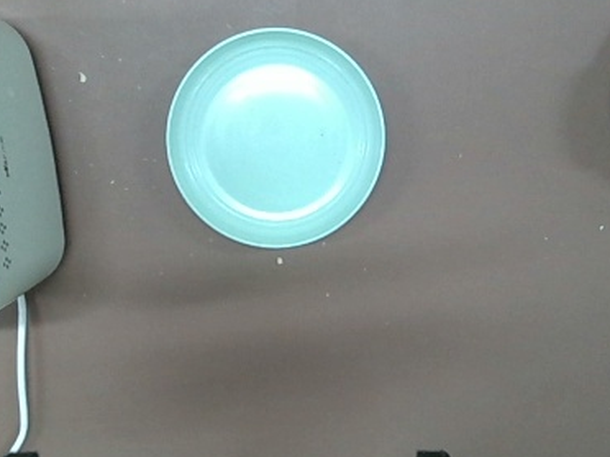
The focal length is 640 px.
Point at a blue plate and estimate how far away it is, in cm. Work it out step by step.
Location: (274, 123)
Endpoints: (276, 28), (276, 248)
Size in pixels = 248 - 28 = 220 px
True size ≈ 20.1 cm
Depth = focal length · true size / size in pixels = 640 · 20.1 / 220 = 58.5 cm
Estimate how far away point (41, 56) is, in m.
0.590
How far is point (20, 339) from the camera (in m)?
0.633
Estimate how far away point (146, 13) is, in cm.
58.3
